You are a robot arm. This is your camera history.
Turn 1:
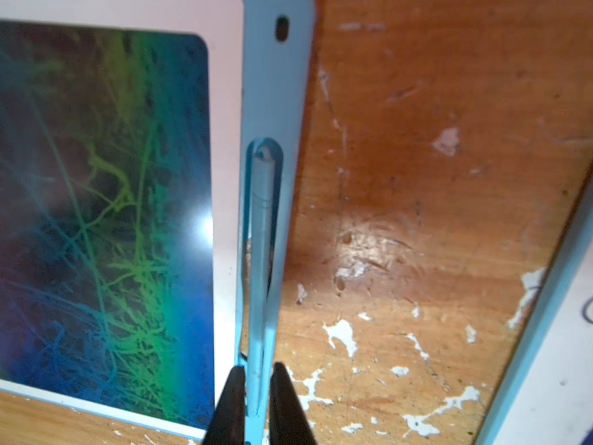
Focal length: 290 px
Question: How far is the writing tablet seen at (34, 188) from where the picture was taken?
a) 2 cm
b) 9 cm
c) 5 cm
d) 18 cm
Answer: b) 9 cm

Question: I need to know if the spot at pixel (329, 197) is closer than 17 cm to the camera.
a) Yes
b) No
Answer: a) Yes

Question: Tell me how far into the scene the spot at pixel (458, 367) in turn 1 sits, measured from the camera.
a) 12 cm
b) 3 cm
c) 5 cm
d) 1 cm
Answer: a) 12 cm

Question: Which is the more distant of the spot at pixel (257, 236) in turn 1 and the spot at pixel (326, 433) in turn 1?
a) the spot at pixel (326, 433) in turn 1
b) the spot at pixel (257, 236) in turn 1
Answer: a) the spot at pixel (326, 433) in turn 1

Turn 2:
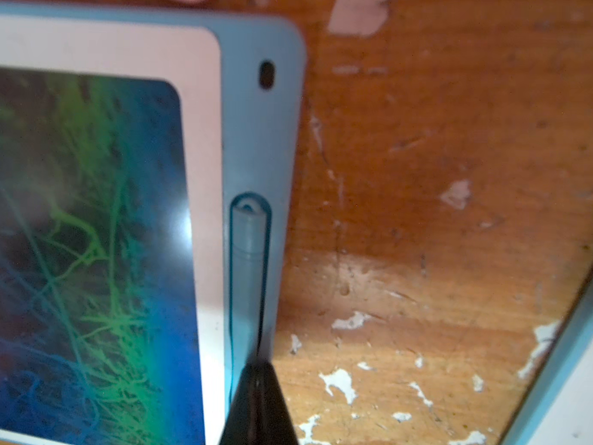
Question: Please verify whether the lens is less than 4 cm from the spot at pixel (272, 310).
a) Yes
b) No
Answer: b) No

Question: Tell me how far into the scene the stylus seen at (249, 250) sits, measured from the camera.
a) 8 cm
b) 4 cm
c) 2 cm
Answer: a) 8 cm

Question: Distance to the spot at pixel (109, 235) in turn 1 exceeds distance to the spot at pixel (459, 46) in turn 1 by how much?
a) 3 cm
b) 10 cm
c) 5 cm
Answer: a) 3 cm

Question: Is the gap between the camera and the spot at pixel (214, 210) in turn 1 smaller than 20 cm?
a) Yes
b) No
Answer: a) Yes

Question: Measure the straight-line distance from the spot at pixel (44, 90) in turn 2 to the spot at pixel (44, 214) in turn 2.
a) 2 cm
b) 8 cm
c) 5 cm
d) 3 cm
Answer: d) 3 cm

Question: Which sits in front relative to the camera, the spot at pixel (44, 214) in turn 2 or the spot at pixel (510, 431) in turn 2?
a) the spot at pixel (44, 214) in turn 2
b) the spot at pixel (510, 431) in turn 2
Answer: a) the spot at pixel (44, 214) in turn 2

